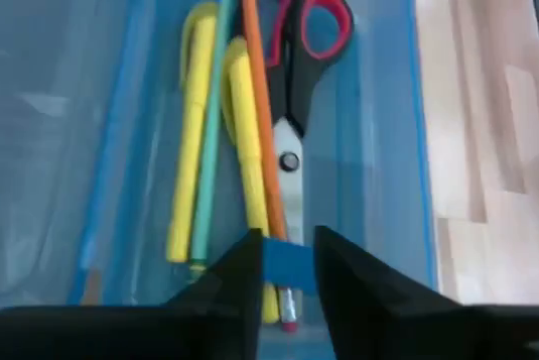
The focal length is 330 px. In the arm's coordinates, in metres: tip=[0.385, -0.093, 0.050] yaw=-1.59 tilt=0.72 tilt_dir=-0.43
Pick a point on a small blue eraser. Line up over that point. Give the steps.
Small blue eraser: pixel (284, 259)
Going straight down, the gripper lands at: (241, 255)
Offset right in the picture: about 0.016 m
Offset up in the picture: about -0.002 m
Picture right, in the arm's axes = (cos(yaw), sin(yaw)) = (cos(-1.59), sin(-1.59)) = (-0.019, -1.000)
Picture up, in the arm's axes = (-sin(yaw), cos(yaw)) = (1.000, -0.019)
Move = offset right * picture right + offset up * picture up = 0.016 * (-0.019, -1.000) + (-0.002) * (1.000, -0.019) = (-0.002, -0.016) m
New position = tip + move = (0.385, -0.093) + (-0.002, -0.016) = (0.383, -0.109) m
Length of the move = sqrt((-0.002)^2 + (-0.016)^2) = 0.016 m
Lined up already (within 0.02 m)? 0.016 < 0.02, so yes
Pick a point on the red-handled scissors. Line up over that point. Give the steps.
Red-handled scissors: pixel (297, 70)
Going straight down, the gripper lands at: (241, 255)
Offset right in the picture: about 0.025 m
Offset up in the picture: about 0.101 m
Picture right, in the arm's axes = (cos(yaw), sin(yaw)) = (cos(-1.59), sin(-1.59)) = (-0.019, -1.000)
Picture up, in the arm's axes = (-sin(yaw), cos(yaw)) = (1.000, -0.019)
Move = offset right * picture right + offset up * picture up = 0.025 * (-0.019, -1.000) + 0.101 * (1.000, -0.019) = (0.101, -0.027) m
New position = tip + move = (0.385, -0.093) + (0.101, -0.027) = (0.486, -0.120) m
Length of the move = sqrt(0.101^2 + (-0.027)^2) = 0.105 m
Lined up already (within 0.02 m)? 0.105 >= 0.02, so no
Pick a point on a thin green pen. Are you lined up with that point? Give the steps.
Thin green pen: pixel (215, 111)
Going straight down, the gripper lands at: (241, 255)
Offset right in the picture: about -0.018 m
Offset up in the picture: about 0.070 m
Picture right, in the arm's axes = (cos(yaw), sin(yaw)) = (cos(-1.59), sin(-1.59)) = (-0.019, -1.000)
Picture up, in the arm's axes = (-sin(yaw), cos(yaw)) = (1.000, -0.019)
Move = offset right * picture right + offset up * picture up = -0.018 * (-0.019, -1.000) + 0.070 * (1.000, -0.019) = (0.070, 0.017) m
New position = tip + move = (0.385, -0.093) + (0.070, 0.017) = (0.455, -0.076) m
Length of the move = sqrt(0.070^2 + 0.017^2) = 0.072 m
Lined up (within 0.02 m)? 0.072 >= 0.02, so no
